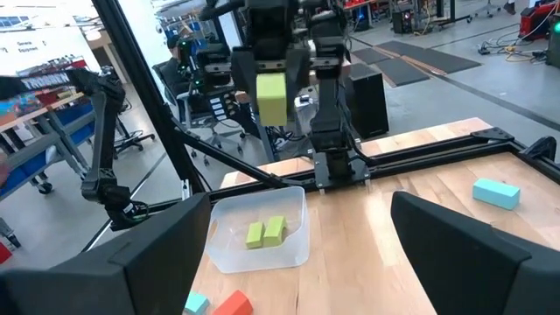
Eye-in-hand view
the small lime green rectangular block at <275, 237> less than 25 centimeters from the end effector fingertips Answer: No.
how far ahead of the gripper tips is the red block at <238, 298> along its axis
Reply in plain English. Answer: Measured along the approach axis, the fingertips are short of the red block at <238, 298> by 23.1 centimeters.
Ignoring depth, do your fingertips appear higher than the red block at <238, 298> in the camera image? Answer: Yes.
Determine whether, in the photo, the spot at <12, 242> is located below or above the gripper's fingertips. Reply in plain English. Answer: The spot at <12, 242> appears below the gripper's fingertips in the photo.
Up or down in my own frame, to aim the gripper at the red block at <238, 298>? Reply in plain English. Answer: In the gripper's own frame, pointing straight at the red block at <238, 298> requires the gripper to move down.
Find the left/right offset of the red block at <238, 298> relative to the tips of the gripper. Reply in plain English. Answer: With respect to the gripper tips, the lateral displacement of the red block at <238, 298> is 7.4 centimeters to the left.
